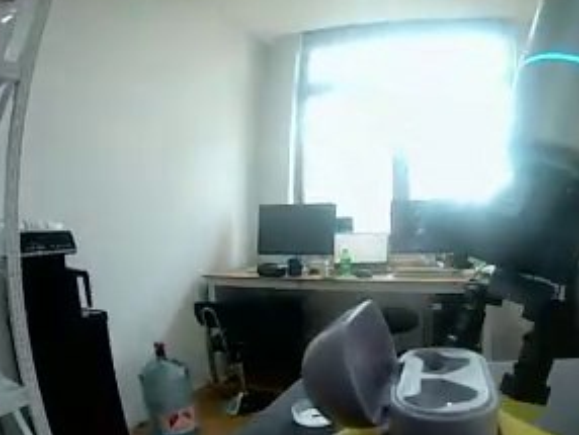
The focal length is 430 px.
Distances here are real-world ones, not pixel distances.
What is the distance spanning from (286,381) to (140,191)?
1461 mm

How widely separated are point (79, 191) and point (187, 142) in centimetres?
86.3

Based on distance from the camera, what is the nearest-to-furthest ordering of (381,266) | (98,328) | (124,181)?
1. (98,328)
2. (124,181)
3. (381,266)

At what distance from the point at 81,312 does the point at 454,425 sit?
1.678 metres

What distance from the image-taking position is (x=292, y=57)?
3.252 metres

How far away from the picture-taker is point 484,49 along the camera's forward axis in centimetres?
259.7

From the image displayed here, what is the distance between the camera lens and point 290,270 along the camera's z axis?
244.8 centimetres

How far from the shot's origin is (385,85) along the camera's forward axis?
2.949 metres

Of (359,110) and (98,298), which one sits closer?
(98,298)

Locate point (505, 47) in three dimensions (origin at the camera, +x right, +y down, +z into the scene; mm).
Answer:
(1400, -1233, 2528)

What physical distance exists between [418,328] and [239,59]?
226.1 cm

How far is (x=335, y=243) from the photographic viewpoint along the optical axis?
2690 mm

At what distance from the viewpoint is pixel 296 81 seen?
324.9cm

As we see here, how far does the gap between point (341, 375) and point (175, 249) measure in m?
2.512

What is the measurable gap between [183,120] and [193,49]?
470 millimetres

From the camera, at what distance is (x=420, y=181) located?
282.4 centimetres

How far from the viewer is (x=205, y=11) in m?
2.616

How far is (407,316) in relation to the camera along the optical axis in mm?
2043

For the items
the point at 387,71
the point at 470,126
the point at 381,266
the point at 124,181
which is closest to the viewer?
the point at 124,181

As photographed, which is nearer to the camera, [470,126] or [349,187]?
[470,126]

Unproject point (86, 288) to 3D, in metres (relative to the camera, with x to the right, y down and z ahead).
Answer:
(-0.847, 0.250, 1.574)

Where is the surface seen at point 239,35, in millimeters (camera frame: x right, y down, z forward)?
(-454, -1335, 2995)
